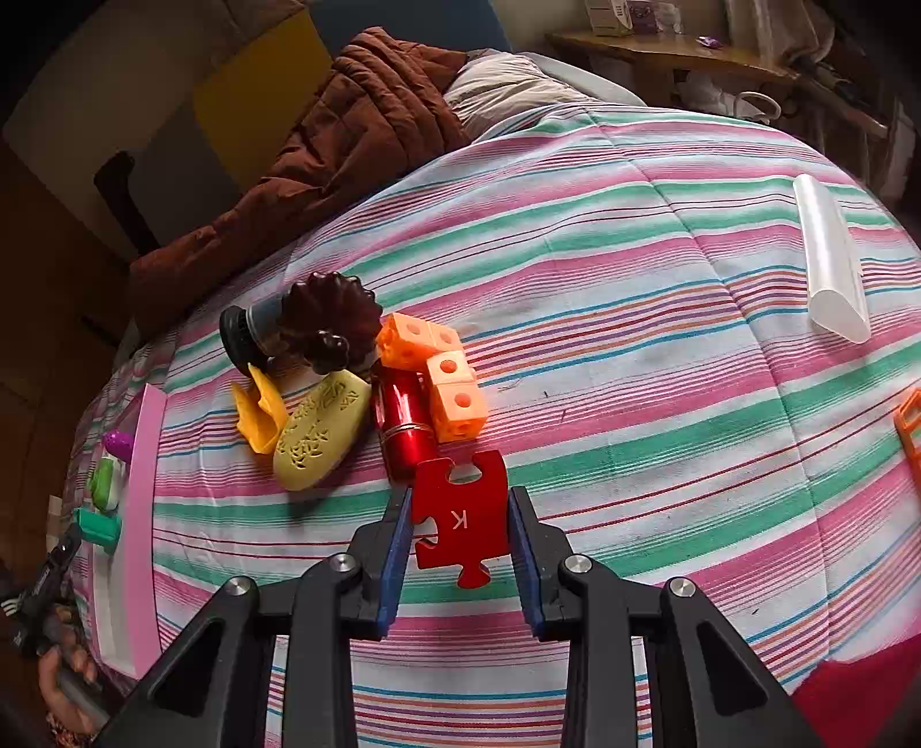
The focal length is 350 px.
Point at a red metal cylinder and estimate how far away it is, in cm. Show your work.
Location: (401, 403)
Edges: (377, 426), (429, 415)
Size in pixels = √((429 − 377)² + (426 − 415)²) = 53 px
Actual size ≈ 2.5 cm
Depth = focal length × actual size ÷ size in pixels = 350 × 2.5 ÷ 53 = 16.5 cm
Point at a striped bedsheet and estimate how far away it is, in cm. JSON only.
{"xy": [612, 260], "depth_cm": 18.3}
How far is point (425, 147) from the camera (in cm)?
29.6
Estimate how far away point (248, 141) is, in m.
0.562
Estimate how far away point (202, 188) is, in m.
0.629
